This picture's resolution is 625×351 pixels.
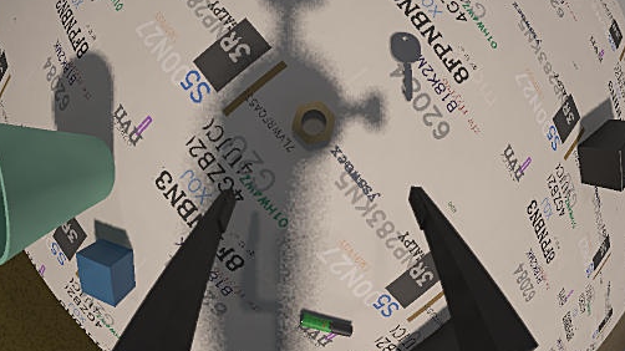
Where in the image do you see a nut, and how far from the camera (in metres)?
(324, 111), 0.173 metres

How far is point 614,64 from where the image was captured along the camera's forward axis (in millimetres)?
190

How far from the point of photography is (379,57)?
182mm

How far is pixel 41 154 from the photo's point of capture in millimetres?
102

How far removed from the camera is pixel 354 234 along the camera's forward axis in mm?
200

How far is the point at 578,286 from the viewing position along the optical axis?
0.232m

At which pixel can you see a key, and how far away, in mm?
[406,57], 179 mm

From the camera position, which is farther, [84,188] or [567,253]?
[567,253]

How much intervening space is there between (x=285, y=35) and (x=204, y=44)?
0.060 metres

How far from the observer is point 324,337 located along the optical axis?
0.698 feet

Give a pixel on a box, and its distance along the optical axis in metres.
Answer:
[613,153], 0.152 metres

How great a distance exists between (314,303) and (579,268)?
1.132 feet

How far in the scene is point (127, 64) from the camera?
17.3cm

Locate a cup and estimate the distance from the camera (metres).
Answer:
[36, 183], 0.095 metres

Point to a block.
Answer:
[106,271]

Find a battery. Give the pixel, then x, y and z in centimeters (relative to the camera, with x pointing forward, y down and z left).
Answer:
[325, 325], at (20.0, 12.0, -0.9)

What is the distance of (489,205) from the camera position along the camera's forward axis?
20.3 cm

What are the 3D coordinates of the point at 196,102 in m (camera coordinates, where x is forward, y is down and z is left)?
(0.181, -0.051, 0.083)

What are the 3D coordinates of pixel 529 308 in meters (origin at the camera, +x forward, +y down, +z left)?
(0.226, 0.158, -0.249)

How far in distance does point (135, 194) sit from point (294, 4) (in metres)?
0.188

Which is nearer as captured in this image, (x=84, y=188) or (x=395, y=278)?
(x=84, y=188)

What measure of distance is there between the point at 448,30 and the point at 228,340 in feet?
1.052
